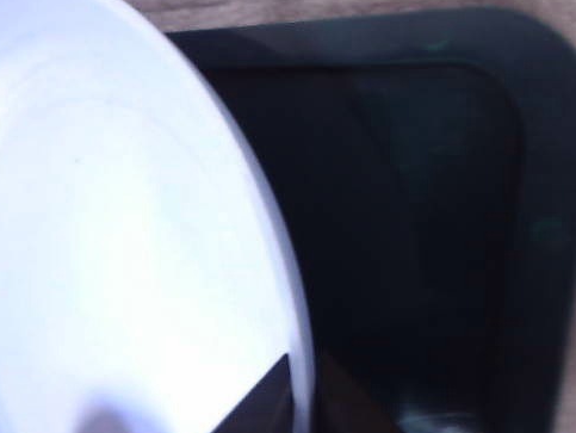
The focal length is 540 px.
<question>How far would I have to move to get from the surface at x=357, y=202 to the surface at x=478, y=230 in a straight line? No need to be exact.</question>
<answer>3 centimetres.</answer>
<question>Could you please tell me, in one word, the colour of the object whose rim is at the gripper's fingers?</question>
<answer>White</answer>
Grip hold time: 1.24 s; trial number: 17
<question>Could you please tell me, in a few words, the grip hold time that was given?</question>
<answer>1.24 seconds</answer>
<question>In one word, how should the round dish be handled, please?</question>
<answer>Gently</answer>
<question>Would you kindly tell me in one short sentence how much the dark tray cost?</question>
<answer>I can't tell the tray's price from a photo.</answer>
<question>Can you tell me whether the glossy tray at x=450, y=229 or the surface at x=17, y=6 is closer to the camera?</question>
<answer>The glossy tray at x=450, y=229.</answer>
